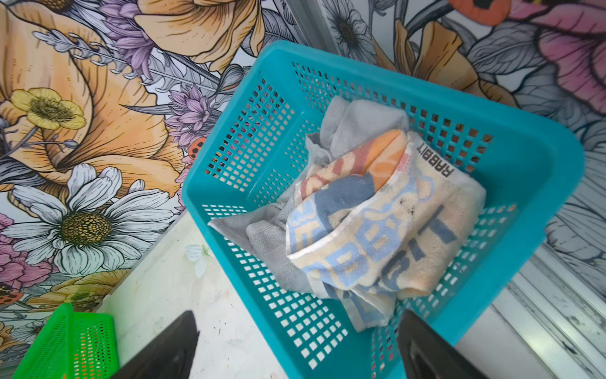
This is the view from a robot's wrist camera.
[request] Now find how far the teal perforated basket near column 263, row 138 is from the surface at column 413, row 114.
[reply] 23.5cm
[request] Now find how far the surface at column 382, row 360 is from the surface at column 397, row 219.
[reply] 11.7cm
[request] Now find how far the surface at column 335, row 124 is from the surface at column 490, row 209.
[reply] 16.7cm
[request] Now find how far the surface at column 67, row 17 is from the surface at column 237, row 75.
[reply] 20.0cm
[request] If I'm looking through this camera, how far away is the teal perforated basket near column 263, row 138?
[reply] 36.3cm
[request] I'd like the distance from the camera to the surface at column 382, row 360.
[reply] 18.2cm
